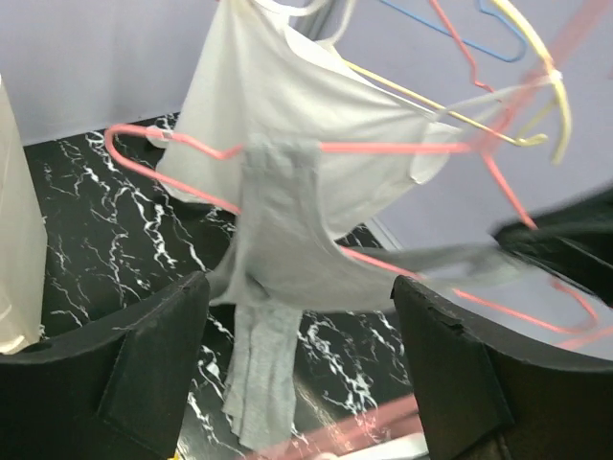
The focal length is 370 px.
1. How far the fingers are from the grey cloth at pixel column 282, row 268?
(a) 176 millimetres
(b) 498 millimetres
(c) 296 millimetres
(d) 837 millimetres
(a) 176 millimetres
